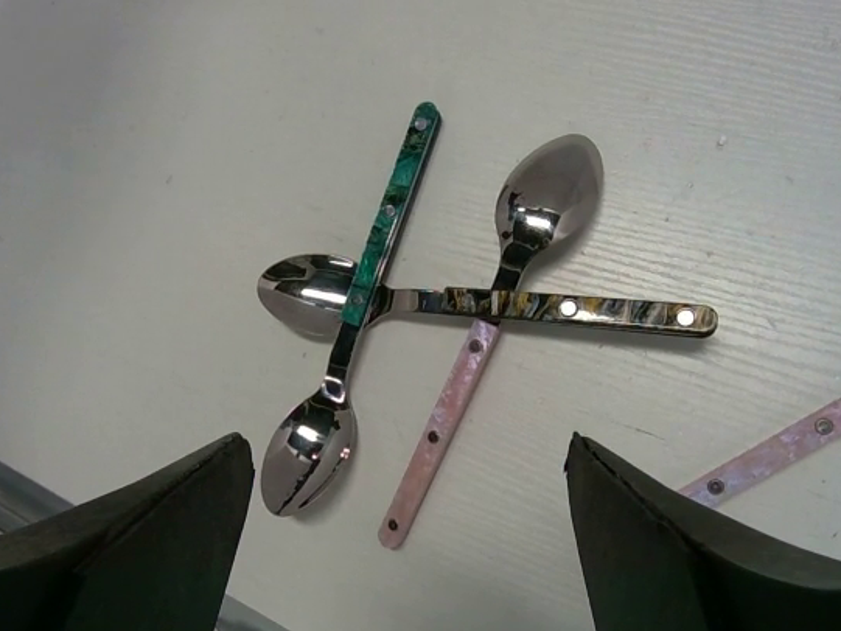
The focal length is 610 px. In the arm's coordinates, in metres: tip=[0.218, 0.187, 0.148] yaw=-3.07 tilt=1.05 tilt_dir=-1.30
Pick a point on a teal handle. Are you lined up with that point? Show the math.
Teal handle: at (425, 123)
Going straight down, the gripper lands at: (522, 456)
Error right in the image ≈ -0.042 m
Error up in the image ≈ 0.160 m
Image right, in the arm's axes = (cos(yaw), sin(yaw)) = (cos(-3.07), sin(-3.07)) = (-0.997, -0.072)
Image up, in the arm's axes = (-sin(yaw), cos(yaw)) = (0.072, -0.997)
Move = error right * image right + error up * image up = -0.042 * (-0.997, -0.072) + 0.160 * (0.072, -0.997) = (0.053, -0.156) m
Target = tip + move = (0.218, 0.187) + (0.053, -0.156) = (0.271, 0.031) m
Distance to move = sqrt(0.053^2 + (-0.156)^2) = 0.165 m
Lined up (within 0.02 m)? 0.165 >= 0.02, so no
